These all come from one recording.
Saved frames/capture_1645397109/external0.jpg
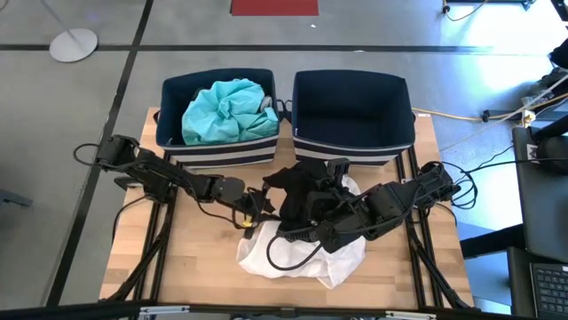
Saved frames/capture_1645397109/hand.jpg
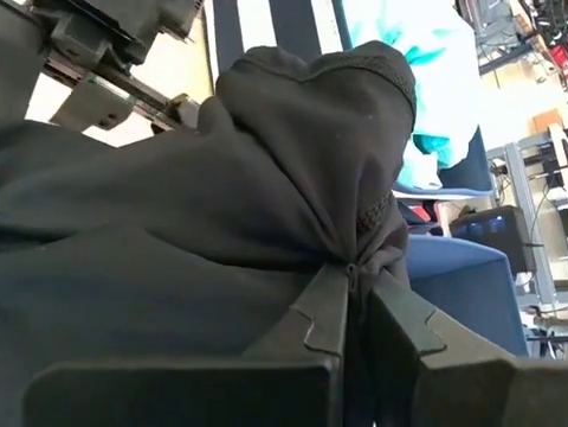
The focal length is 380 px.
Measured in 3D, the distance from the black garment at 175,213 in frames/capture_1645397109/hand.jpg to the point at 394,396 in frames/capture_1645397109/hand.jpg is 8 centimeters.
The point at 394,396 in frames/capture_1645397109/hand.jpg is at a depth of 7 centimeters.
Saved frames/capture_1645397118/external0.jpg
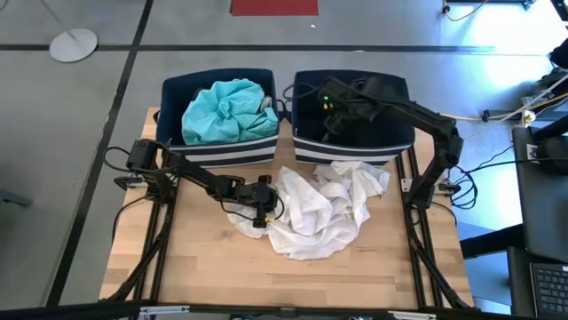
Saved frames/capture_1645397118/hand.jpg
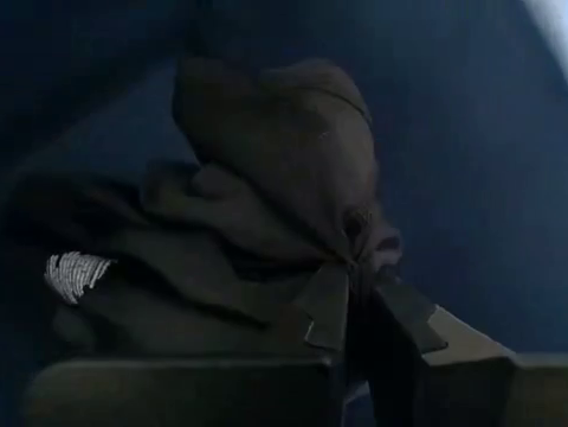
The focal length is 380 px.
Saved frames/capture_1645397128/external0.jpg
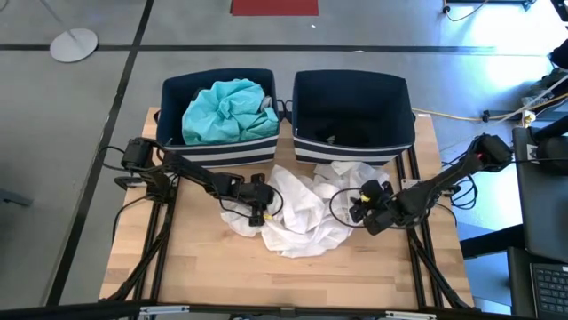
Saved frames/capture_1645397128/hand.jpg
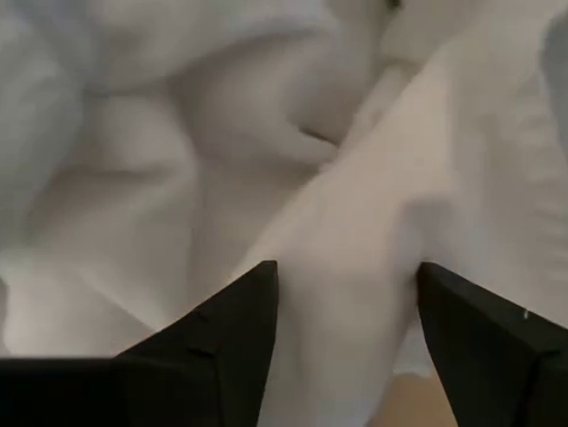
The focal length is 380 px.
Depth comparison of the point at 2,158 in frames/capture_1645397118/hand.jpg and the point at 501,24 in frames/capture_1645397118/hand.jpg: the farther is the point at 2,158 in frames/capture_1645397118/hand.jpg.
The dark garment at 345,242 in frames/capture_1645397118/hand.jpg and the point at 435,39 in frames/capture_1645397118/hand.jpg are 14 centimeters apart.
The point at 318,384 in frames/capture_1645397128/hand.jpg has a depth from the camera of 10 centimeters.
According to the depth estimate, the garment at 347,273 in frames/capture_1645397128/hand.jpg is 10 centimeters from the camera.
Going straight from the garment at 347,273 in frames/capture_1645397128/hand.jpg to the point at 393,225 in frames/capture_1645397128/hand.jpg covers 2 centimeters.
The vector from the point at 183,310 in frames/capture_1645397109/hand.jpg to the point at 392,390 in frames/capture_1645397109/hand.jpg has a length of 7 centimeters.
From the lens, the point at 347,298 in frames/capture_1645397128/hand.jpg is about 10 centimeters away.
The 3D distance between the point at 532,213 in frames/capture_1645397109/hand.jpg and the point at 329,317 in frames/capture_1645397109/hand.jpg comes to 338 centimeters.
